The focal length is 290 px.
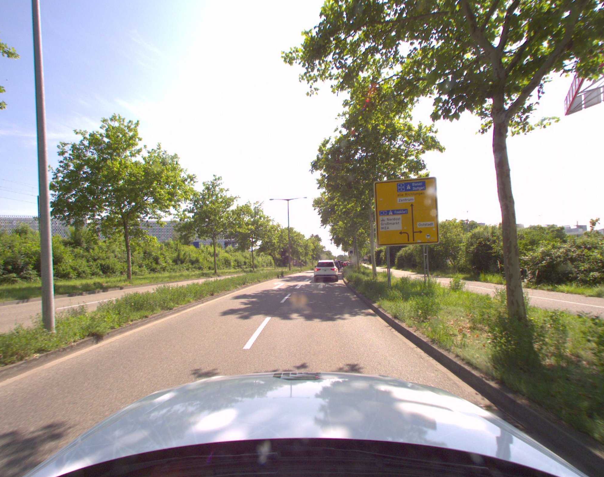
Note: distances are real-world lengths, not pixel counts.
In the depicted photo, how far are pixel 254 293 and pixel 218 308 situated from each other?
194 inches

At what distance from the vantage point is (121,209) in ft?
66.7

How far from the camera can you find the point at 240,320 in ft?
25.2

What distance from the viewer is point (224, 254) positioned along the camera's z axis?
2864 inches

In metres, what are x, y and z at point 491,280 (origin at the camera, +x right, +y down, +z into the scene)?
(10.71, 2.41, 16.76)

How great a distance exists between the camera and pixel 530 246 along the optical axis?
16.3 m

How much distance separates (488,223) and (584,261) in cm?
867

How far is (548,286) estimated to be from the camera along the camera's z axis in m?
12.7

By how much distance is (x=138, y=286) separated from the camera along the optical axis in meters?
19.4

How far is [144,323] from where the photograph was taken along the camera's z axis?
696cm

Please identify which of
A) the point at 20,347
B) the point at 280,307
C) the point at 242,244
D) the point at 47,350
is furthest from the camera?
the point at 242,244

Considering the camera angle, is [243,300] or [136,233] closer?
[243,300]

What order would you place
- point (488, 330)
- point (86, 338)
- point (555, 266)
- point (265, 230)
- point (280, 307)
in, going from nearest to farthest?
point (488, 330) < point (86, 338) < point (280, 307) < point (555, 266) < point (265, 230)

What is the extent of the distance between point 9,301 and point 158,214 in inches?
612

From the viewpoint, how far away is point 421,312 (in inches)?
252

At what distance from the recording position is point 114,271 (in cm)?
3400

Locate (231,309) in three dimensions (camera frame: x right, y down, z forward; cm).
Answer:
(-235, 233, 948)

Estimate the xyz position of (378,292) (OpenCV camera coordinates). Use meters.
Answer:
(2.93, 2.04, 11.13)

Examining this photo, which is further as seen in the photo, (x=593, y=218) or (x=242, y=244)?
(x=242, y=244)

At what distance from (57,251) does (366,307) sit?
110 feet

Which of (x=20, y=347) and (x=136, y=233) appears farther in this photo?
(x=136, y=233)

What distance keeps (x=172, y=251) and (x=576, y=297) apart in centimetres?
5404

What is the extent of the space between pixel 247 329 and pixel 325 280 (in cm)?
1786
